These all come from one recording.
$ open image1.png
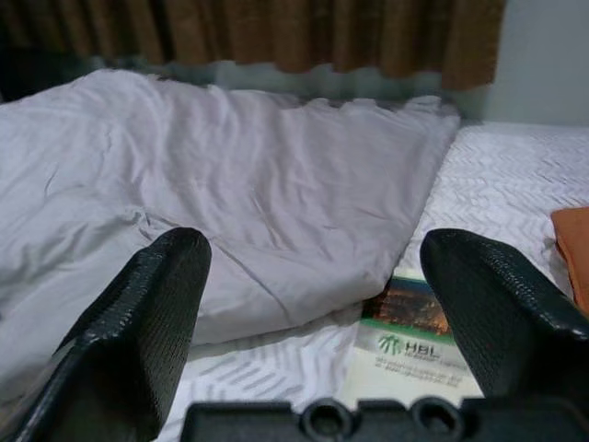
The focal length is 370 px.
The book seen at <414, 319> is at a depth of 433 mm.
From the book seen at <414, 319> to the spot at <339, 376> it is 117 mm.
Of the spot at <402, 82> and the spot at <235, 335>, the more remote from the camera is the spot at <402, 82>.
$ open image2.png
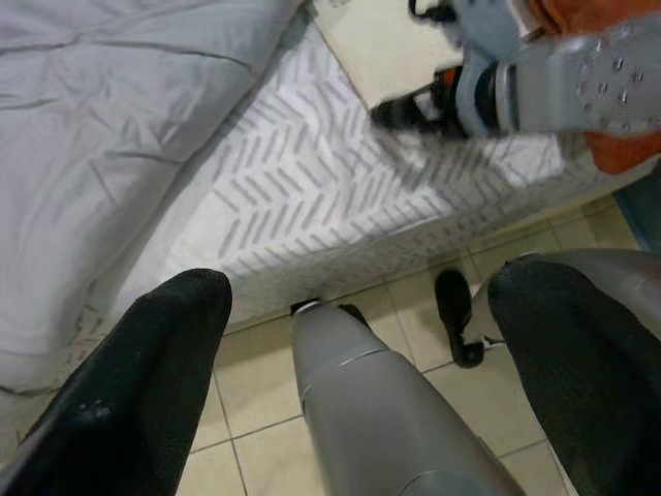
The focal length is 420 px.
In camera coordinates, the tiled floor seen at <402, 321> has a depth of 828 mm.
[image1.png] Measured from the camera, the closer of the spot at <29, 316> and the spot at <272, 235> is the spot at <29, 316>.
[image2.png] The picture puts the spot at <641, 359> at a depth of 61 mm.
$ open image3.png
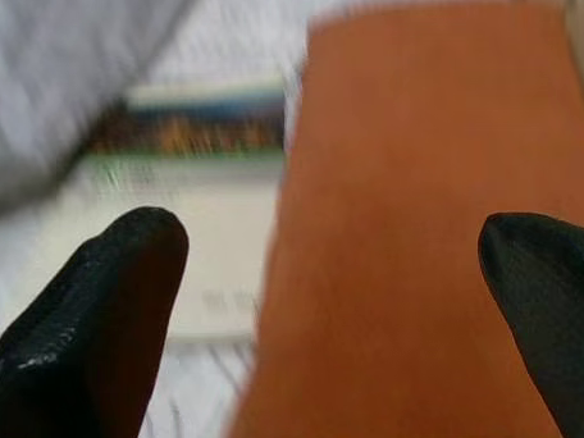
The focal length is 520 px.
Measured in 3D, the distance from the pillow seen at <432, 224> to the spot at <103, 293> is 244 mm.
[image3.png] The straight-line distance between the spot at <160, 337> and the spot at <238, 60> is 522 mm.
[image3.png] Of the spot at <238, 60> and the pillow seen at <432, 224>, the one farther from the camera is the spot at <238, 60>.
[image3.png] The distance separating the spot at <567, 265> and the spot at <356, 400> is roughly 193 mm.
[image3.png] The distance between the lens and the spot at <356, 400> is 250 mm.
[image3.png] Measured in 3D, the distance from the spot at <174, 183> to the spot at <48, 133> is 116 mm.
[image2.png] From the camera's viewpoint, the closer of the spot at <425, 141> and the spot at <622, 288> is the spot at <622, 288>.
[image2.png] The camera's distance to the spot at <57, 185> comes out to 316 mm.
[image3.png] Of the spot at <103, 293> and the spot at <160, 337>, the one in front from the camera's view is the spot at <103, 293>.
